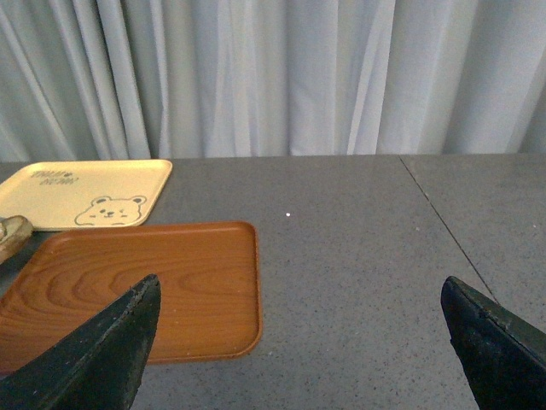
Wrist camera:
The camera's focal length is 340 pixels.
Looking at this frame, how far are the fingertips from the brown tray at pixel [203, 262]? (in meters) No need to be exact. Around 0.37 m.
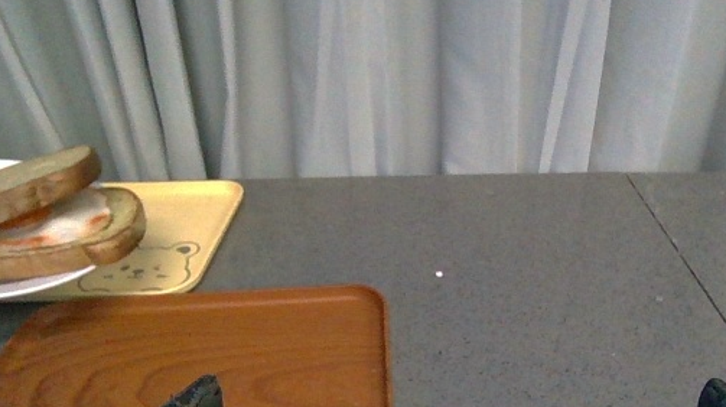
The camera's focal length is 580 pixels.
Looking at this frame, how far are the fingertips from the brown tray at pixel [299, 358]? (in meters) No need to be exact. Around 0.37 m.
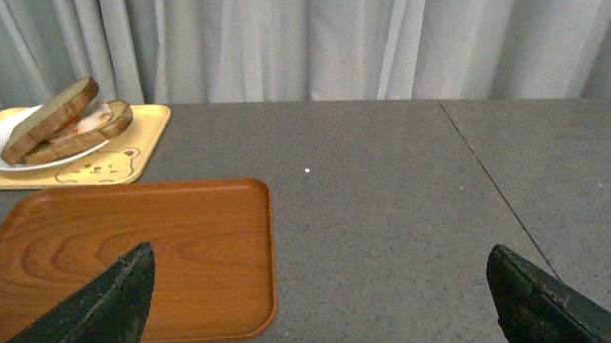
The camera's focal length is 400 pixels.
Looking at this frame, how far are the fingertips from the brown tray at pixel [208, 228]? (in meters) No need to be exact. Around 0.37 m.
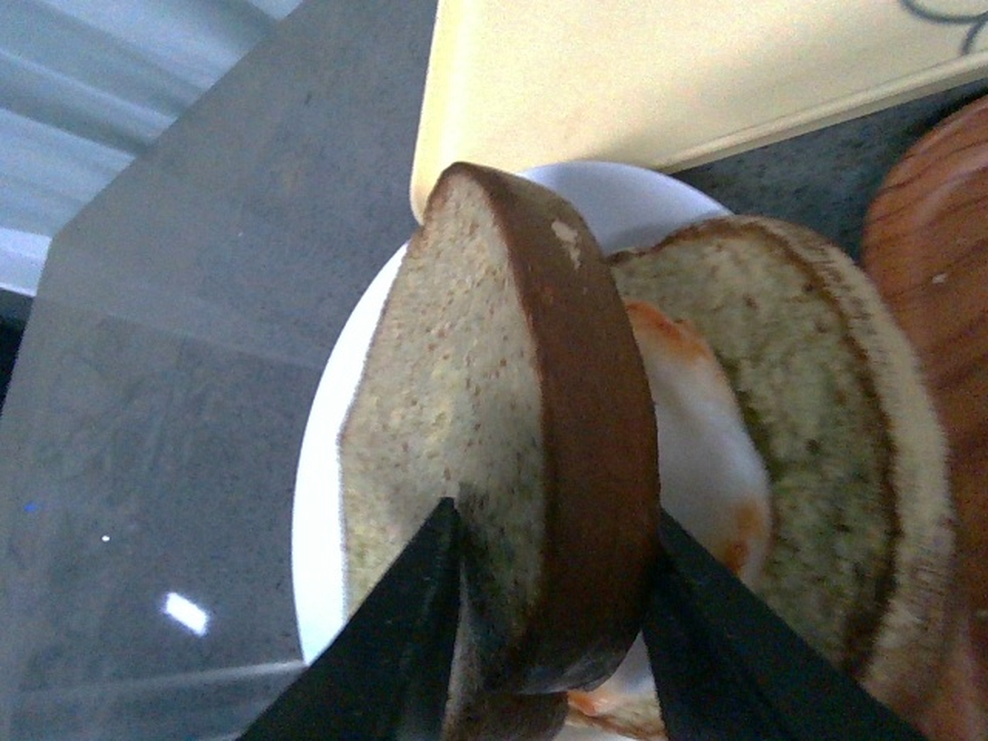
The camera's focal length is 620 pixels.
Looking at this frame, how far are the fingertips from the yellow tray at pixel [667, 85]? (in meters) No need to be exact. Around 0.17 m.
